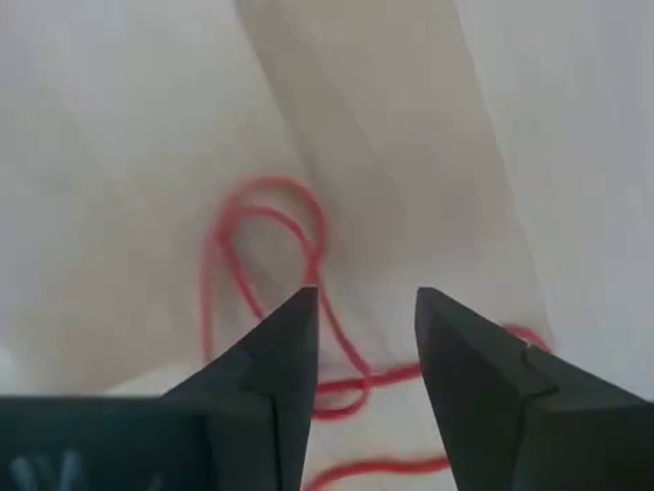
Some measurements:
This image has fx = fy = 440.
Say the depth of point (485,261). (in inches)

4.9 in.

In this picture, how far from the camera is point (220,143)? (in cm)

10.7 cm.

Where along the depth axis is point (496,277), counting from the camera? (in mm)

126 mm.

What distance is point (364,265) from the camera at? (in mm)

121 mm.

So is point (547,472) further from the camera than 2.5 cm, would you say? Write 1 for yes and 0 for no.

1

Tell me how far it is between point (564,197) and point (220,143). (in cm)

9.3 cm.

